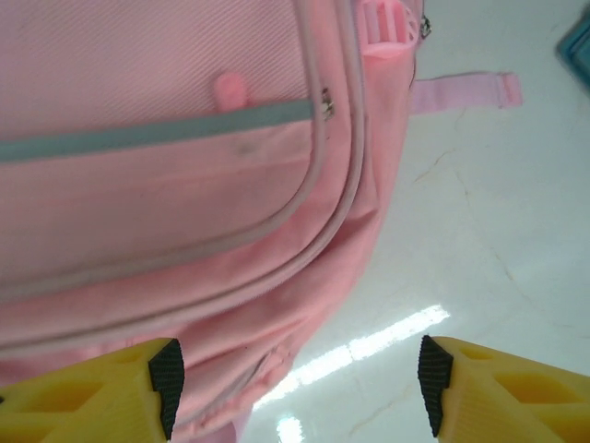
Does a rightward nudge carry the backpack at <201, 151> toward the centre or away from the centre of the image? toward the centre
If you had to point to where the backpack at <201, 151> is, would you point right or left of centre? left
